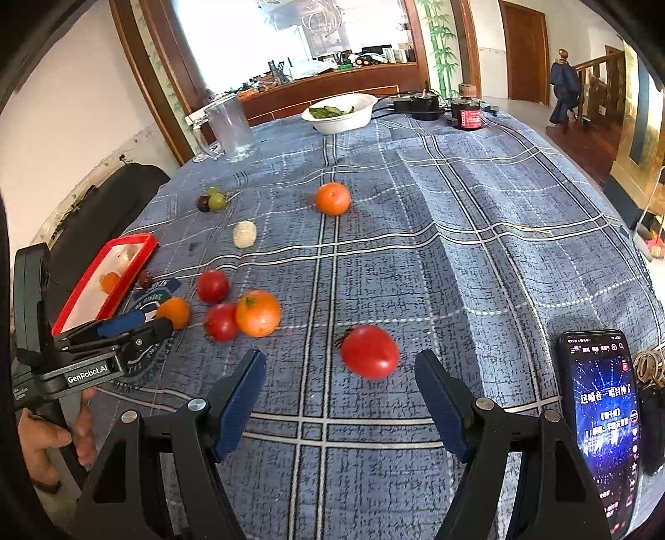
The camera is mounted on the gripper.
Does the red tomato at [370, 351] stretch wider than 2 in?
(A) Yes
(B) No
(B) No
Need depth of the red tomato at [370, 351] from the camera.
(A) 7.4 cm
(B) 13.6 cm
(B) 13.6 cm
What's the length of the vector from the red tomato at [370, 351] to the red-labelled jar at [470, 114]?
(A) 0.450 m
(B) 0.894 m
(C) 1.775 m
(A) 0.450 m
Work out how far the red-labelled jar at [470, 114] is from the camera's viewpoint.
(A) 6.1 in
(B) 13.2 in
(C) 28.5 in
(B) 13.2 in
